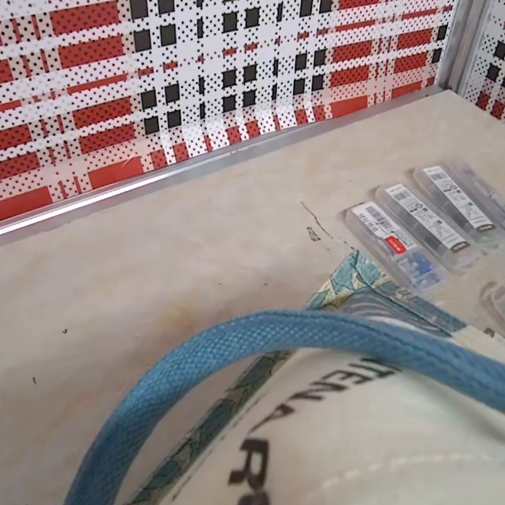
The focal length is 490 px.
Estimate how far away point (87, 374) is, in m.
0.417
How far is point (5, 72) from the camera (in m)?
0.484
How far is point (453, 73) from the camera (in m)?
0.833
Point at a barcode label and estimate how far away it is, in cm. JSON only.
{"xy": [428, 218], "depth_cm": 55.1}
